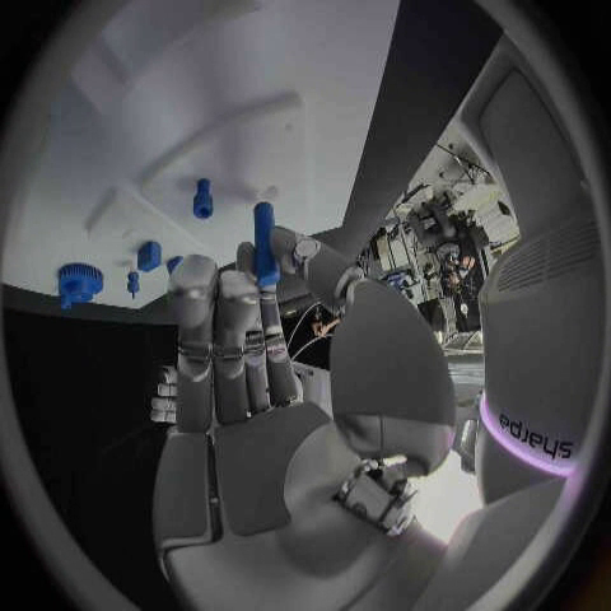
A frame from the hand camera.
In camera coordinates, the short blue pin at (201, 197) has a depth of 0.086m.
Of the point at (381, 211) and the point at (205, 225), the one sitting further away is the point at (381, 211).
The point at (199, 144) appears at a camera distance of 0.069m.
The extra depth of the point at (317, 159) over the point at (167, 158) is 0.046m.
